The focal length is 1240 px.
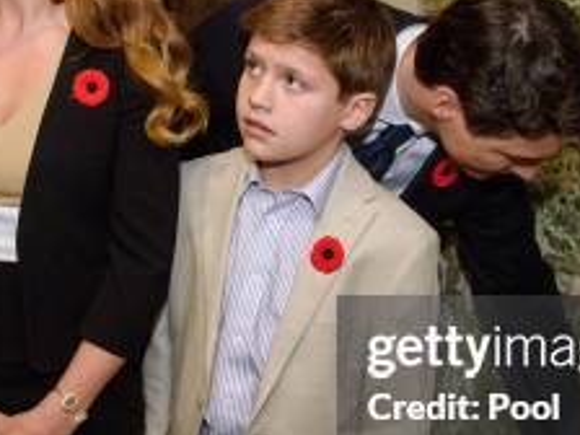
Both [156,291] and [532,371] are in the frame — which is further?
[532,371]

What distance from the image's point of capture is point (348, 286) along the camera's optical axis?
202 centimetres

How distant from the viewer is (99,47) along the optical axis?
2.06 m

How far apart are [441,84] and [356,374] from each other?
0.52 meters

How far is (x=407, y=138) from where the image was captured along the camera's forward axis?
2.34 m

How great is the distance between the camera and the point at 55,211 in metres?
2.03

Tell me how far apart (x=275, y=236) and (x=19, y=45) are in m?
0.54

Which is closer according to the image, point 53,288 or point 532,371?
point 53,288

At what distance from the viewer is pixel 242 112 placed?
2.03 metres

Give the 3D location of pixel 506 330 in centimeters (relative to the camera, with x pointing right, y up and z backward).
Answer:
(44, -23, -262)

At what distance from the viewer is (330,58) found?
2010 mm

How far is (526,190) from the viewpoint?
98.5 inches

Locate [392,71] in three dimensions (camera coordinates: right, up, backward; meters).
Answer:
(0.17, 0.25, -2.15)

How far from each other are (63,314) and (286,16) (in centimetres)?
62

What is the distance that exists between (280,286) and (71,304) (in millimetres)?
356

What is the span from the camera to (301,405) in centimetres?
204

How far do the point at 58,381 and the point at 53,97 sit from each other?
19.1 inches

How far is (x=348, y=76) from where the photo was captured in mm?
2026

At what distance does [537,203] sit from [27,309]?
1.12 metres

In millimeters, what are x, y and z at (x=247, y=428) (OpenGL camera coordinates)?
(-72, -350, -2067)
